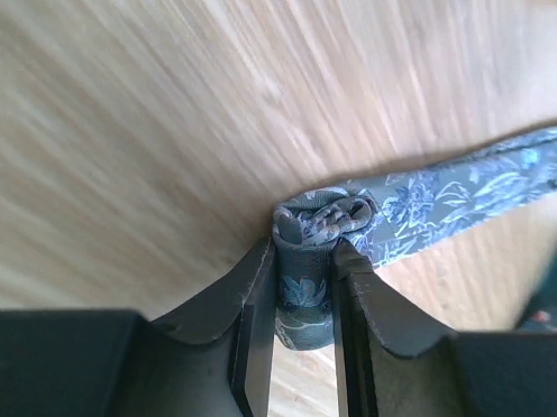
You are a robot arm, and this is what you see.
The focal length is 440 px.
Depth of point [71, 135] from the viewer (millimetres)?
Roughly 99 mm.
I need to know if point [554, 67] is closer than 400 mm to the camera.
yes
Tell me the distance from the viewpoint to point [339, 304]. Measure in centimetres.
The camera is 11.6 cm from point [339, 304].
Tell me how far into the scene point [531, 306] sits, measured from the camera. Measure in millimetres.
Somewhere near 480 mm.
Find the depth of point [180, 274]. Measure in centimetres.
13.3 cm from the camera.
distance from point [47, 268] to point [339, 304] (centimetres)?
Looks like 7.1 cm.
